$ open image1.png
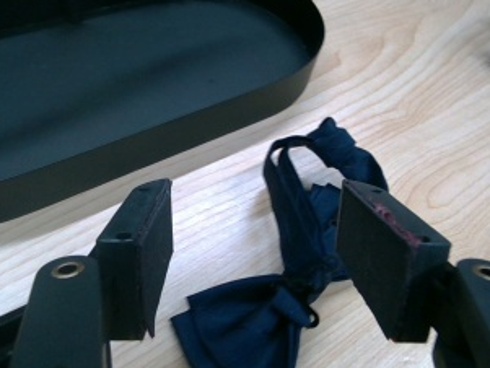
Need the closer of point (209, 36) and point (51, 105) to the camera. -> Of point (209, 36) and point (51, 105), the shallower in depth is point (51, 105).
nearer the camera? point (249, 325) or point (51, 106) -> For point (249, 325) versus point (51, 106), closer to the camera is point (249, 325).
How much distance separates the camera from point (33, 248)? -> The camera is separated from point (33, 248) by 15.5cm.
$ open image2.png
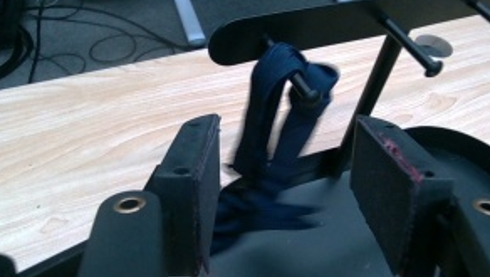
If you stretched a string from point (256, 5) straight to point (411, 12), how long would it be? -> distance from point (256, 5) to point (411, 12) is roughly 155.9cm
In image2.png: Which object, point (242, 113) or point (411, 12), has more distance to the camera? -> Of point (242, 113) and point (411, 12), the more distant from the viewpoint is point (242, 113).
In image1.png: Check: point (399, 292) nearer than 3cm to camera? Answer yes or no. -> No
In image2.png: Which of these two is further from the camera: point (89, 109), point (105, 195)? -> Of point (89, 109) and point (105, 195), the more distant from the viewpoint is point (89, 109).
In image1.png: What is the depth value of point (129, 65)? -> Point (129, 65) sits 23.2cm from the camera.
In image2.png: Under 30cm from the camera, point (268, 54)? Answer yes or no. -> Yes
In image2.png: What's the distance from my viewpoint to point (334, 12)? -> The distance from the camera to point (334, 12) is 16.5cm.
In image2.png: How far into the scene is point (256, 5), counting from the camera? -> The camera is separated from point (256, 5) by 164.9cm.
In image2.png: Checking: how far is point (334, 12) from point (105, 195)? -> The real-world distance between point (334, 12) and point (105, 195) is approximately 24.8cm.
